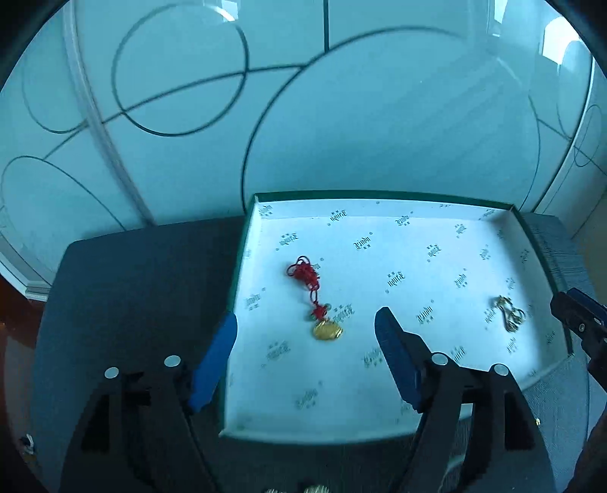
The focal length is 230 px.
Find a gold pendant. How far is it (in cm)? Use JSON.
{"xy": [323, 322], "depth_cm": 17.6}
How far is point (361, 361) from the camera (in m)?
0.159
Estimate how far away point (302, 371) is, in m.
0.157
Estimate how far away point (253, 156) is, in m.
0.234
